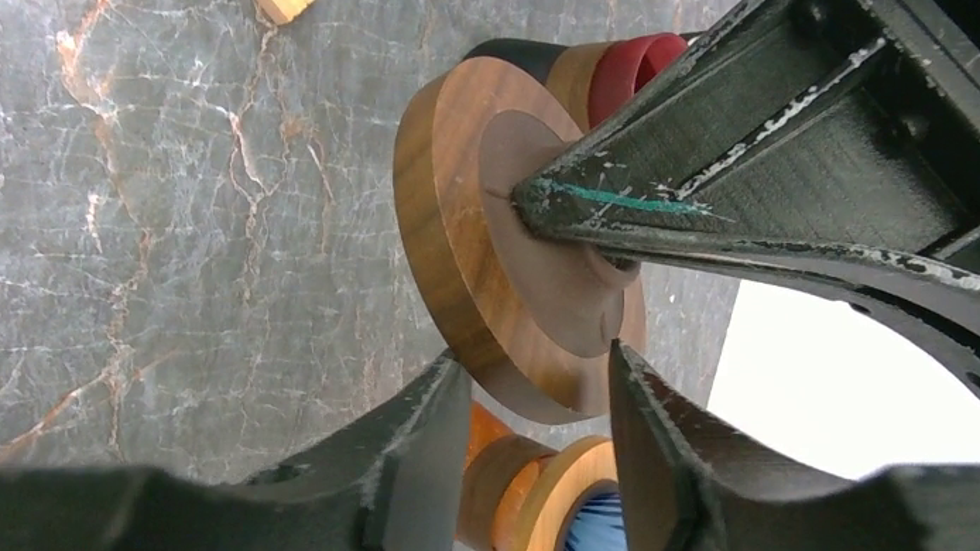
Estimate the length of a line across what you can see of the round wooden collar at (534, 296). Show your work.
Real size ≈ 8.5 cm
Edges: (445, 76), (583, 417)
Apparent size = √((583 - 445)² + (417 - 76)²) = 368 px
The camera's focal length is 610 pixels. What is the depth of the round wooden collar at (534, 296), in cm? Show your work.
Distance = focal length × real size / apparent size = 610 × 8.5 / 368 = 14.1 cm
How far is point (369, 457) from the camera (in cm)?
8.0
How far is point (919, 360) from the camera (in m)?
0.635
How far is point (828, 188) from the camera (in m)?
0.124
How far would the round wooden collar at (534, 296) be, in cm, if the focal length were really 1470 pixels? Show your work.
Distance = focal length × real size / apparent size = 1470 × 8.5 / 368 = 34.0 cm
